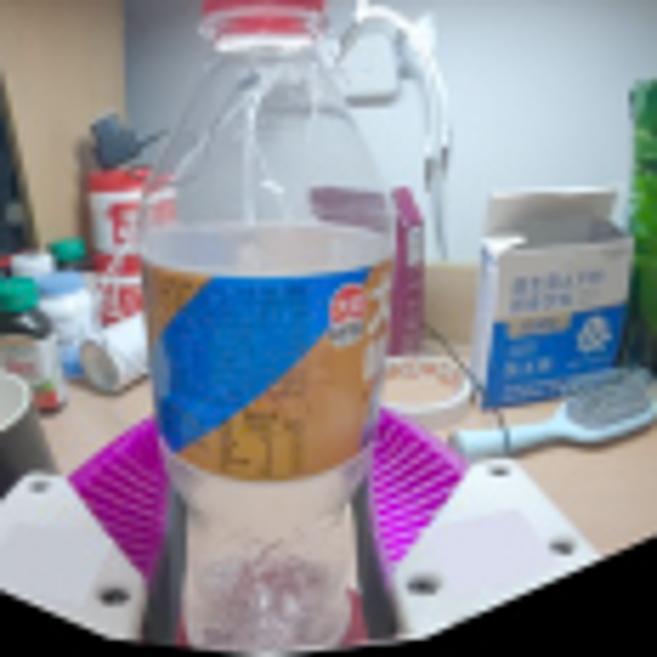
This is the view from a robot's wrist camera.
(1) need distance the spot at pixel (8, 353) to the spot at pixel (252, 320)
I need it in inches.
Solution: 13.4
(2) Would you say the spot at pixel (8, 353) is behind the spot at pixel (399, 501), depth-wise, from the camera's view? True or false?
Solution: True
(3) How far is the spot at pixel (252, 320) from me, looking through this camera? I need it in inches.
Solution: 3.4
